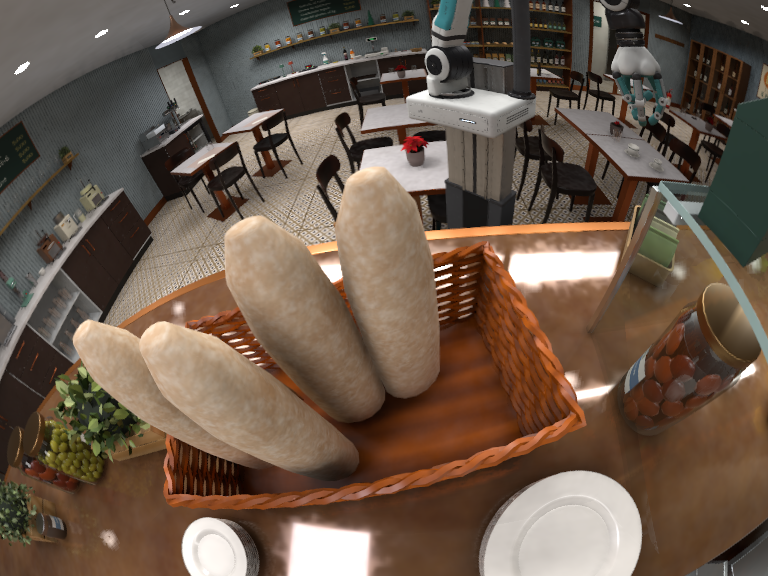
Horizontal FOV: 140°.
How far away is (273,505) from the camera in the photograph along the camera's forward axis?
0.240 metres

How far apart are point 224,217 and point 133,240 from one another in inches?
51.30

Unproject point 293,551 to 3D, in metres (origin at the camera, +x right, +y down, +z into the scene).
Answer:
(-0.129, 0.376, 0.323)

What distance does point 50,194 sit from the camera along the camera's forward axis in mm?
2034

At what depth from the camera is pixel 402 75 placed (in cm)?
341.3

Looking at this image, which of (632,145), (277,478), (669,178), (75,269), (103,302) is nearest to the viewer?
(277,478)

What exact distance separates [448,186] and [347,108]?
4.970m

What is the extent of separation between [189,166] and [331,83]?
3435 millimetres

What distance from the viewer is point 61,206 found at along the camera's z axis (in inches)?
87.64

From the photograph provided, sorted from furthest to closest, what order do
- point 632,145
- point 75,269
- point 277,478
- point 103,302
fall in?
point 103,302 → point 75,269 → point 632,145 → point 277,478

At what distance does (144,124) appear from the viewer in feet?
11.328

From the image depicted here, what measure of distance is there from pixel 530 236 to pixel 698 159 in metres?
2.528

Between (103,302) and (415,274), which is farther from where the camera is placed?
(103,302)

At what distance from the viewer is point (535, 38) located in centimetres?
418.6

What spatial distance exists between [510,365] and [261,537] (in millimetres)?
446

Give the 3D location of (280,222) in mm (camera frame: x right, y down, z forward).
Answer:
(-1027, -650, 2951)

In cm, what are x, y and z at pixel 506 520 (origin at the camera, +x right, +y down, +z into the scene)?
(14.2, 26.9, 27.3)

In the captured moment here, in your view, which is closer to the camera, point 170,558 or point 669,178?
point 170,558

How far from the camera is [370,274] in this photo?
24.4cm

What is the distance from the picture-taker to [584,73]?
14.766 feet

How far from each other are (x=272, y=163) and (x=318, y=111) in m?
2.330

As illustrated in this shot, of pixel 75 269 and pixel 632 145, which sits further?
pixel 75 269

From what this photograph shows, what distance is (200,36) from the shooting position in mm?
4193
